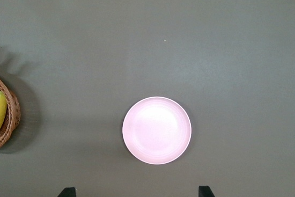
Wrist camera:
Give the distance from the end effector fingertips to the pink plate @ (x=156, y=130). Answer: 444 millimeters away.
